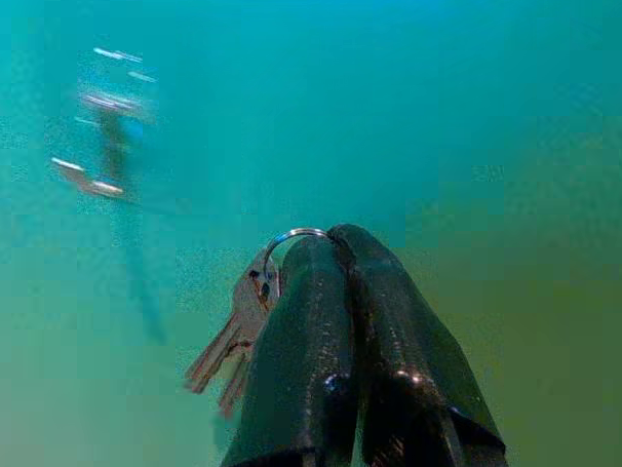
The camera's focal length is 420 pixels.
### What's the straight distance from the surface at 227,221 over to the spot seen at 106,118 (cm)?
4.4 centimeters

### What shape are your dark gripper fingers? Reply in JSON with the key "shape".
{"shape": "tapered with rounded tips"}

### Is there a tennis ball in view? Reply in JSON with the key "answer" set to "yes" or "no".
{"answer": "no"}

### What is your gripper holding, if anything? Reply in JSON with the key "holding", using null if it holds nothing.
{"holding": "a metal ring with keys on it"}

